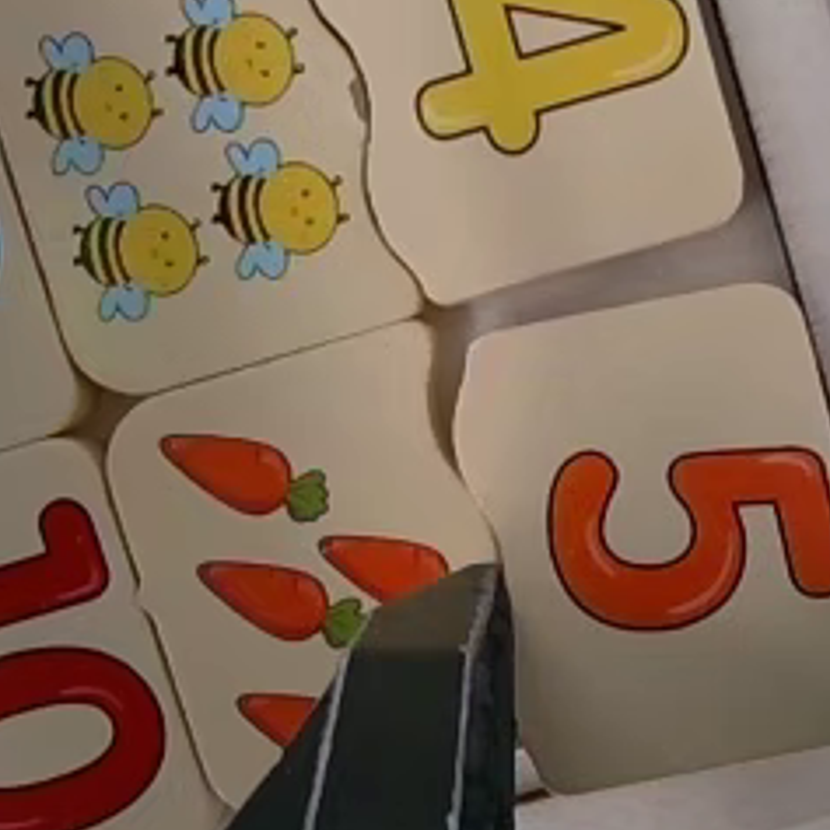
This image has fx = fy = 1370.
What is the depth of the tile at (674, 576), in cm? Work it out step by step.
Actual span ≈ 3.5 cm
Edges: (619, 308), (713, 764)
Apparent span = √((713 − 619)² + (764 − 308)²) = 466 px
Distance = focal length × actual span ÷ apparent span = 1370 × 3.5 ÷ 466 = 10.3 cm
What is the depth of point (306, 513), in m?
0.109
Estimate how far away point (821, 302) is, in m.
0.107
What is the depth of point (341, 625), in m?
0.109
